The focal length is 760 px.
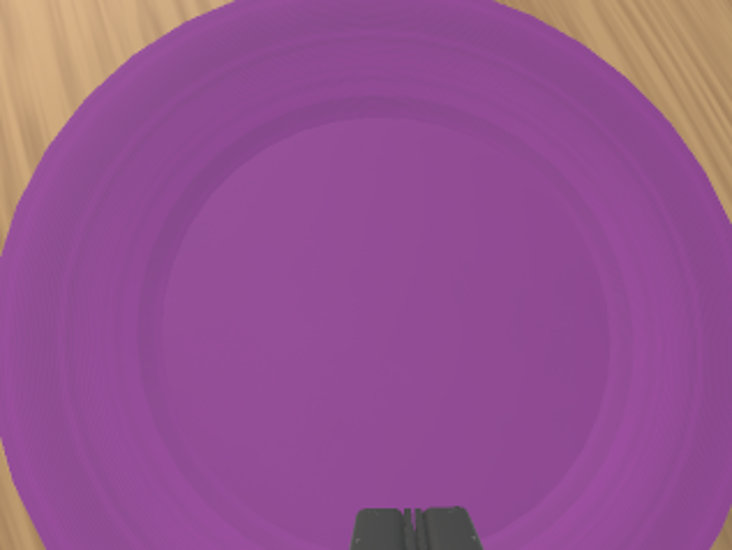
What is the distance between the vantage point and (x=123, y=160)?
0.810 ft

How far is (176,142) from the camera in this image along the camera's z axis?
25.3 centimetres

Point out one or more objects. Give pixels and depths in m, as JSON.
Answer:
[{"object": "plate", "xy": [368, 320], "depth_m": 0.248}]

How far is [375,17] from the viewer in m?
0.273

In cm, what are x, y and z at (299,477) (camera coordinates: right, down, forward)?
(-2.1, 6.3, 23.1)

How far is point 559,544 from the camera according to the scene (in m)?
0.229

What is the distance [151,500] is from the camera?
21.8 centimetres

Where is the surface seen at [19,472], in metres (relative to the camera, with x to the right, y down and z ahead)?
(-0.105, 0.061, 0.210)

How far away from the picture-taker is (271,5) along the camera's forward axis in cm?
26.8

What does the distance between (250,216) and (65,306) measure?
6.9cm

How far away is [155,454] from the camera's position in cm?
22.4

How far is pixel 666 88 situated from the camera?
29.5cm
